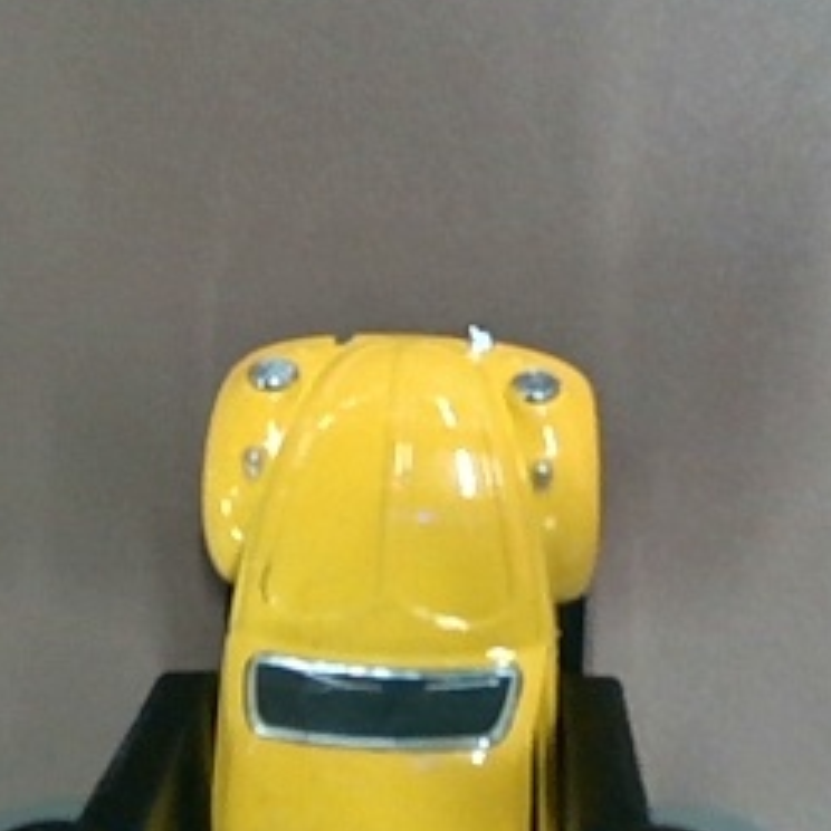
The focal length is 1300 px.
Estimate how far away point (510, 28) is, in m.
0.167
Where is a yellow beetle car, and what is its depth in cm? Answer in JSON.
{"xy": [400, 480], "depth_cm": 14.0}
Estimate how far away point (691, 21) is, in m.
0.167
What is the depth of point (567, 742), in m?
0.139
